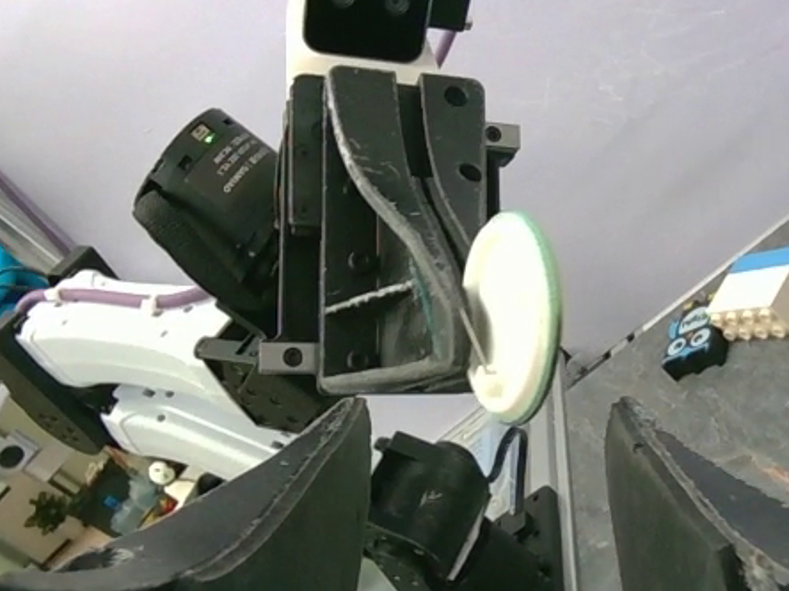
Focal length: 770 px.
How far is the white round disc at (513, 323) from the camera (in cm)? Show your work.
Actual size ≈ 4.1 cm
Edge pixels: (509, 211), (517, 422)
Size in pixels = √((517 − 509)² + (422 − 211)²) = 211 px
Distance = focal length × actual size ÷ size in pixels = 770 × 4.1 ÷ 211 = 15.0 cm
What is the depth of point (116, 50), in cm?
66.5
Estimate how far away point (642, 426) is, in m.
0.123
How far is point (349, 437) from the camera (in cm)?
12.2
